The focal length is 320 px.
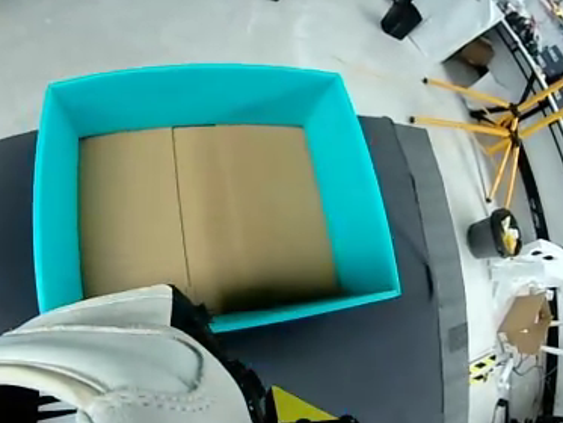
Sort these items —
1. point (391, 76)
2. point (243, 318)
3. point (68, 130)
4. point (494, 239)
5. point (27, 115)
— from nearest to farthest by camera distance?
point (243, 318) → point (68, 130) → point (27, 115) → point (494, 239) → point (391, 76)

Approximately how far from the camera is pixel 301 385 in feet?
1.314

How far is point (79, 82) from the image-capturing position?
29.1 cm

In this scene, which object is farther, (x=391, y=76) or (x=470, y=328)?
(x=391, y=76)

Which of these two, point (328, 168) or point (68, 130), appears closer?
point (68, 130)

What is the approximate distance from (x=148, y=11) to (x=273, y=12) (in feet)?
2.483

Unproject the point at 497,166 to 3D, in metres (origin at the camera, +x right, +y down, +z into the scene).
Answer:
(1.681, -0.430, 2.055)

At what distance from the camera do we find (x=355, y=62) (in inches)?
71.59

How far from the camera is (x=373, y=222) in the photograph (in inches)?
14.64

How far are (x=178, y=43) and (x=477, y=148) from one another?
81.14 inches

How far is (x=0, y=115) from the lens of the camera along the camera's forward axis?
105.2cm

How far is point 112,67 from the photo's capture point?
1.302 metres

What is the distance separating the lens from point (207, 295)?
39.2 cm

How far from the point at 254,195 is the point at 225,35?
1.497 metres

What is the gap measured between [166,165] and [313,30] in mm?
1803

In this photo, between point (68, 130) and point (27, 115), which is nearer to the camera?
point (68, 130)

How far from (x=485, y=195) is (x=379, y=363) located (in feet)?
6.361

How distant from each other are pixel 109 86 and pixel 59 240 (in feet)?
0.621

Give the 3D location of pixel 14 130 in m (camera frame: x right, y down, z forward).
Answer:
(-1.200, -0.456, 1.059)

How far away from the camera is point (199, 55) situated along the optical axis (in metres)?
1.468

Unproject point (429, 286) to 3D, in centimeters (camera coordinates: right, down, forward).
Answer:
(27.4, 12.4, 52.7)

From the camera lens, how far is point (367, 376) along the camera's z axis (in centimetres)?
43.7

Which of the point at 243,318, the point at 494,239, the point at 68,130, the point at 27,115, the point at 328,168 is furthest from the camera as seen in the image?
the point at 494,239
